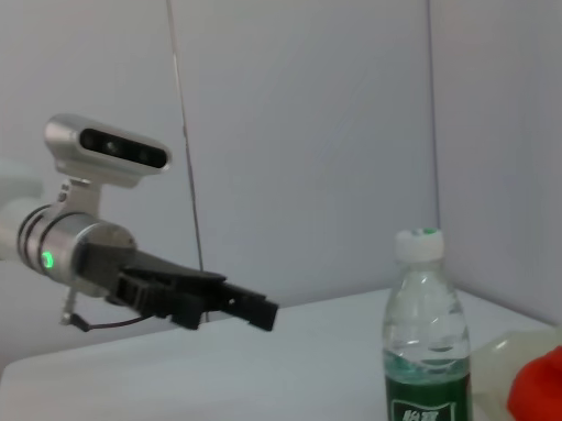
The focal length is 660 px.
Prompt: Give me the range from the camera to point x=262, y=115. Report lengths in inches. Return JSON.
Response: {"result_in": 35.8}

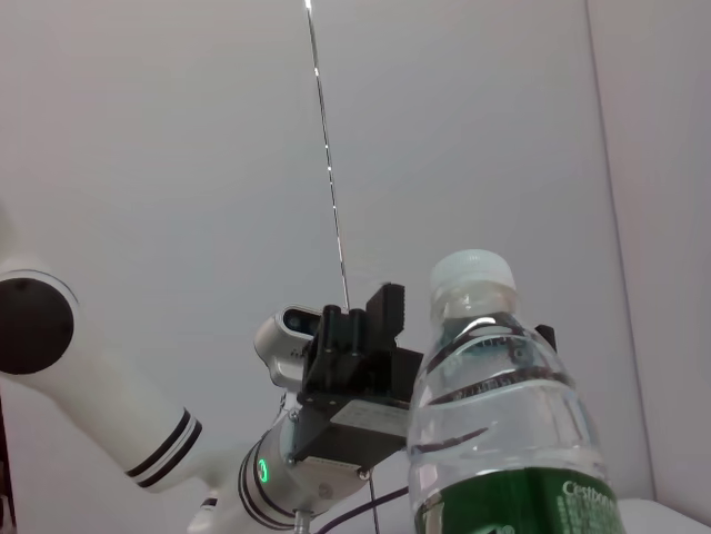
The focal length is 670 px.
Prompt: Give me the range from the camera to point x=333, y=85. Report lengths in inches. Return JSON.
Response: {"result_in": 33.0}

